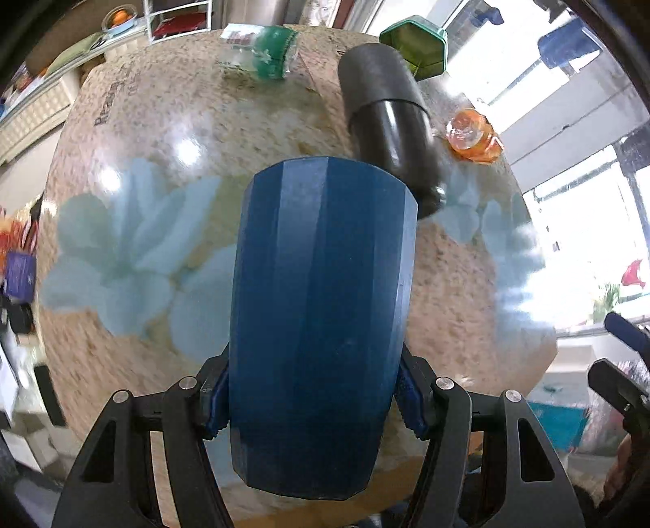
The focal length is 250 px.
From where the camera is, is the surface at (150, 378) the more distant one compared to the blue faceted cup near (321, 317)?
Yes
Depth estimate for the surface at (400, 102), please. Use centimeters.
16.3 centimeters
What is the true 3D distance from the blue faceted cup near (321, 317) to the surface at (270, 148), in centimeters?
18.4 centimeters
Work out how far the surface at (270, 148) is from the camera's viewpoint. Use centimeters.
19.9 centimeters
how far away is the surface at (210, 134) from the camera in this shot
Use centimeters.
18.7 centimeters
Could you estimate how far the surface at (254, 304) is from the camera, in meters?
0.071 meters
